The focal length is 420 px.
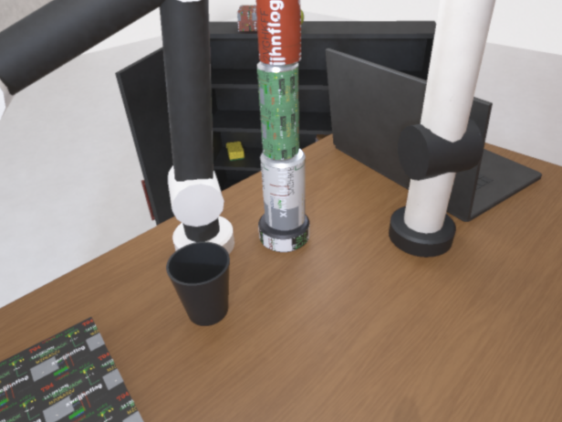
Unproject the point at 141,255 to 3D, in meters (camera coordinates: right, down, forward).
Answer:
(-0.227, 0.072, 0.682)

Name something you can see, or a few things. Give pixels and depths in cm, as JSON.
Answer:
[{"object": "laptop", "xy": [398, 104], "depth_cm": 71.4}, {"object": "can", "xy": [279, 111], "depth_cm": 54.8}, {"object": "cup", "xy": [200, 269], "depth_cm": 57.9}]

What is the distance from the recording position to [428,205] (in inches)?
24.30

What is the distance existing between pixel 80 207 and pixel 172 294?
5.818ft

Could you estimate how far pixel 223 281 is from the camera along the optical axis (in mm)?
525

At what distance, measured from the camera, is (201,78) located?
509 mm

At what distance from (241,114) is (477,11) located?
4.321ft

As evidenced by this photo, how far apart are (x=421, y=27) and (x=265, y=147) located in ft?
3.472

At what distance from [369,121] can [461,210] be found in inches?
9.40

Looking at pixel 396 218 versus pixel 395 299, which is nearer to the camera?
pixel 395 299

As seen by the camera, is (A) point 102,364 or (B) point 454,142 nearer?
(A) point 102,364

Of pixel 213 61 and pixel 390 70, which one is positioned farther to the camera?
pixel 213 61

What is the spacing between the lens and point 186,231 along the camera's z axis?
646 mm

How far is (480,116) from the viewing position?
58.9 cm

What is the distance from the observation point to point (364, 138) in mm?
839

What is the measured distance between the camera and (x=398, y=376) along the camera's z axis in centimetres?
49.3

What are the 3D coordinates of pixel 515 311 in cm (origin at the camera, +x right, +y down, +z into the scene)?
(31.8, 13.6, 56.4)

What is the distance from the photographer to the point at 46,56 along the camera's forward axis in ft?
1.448
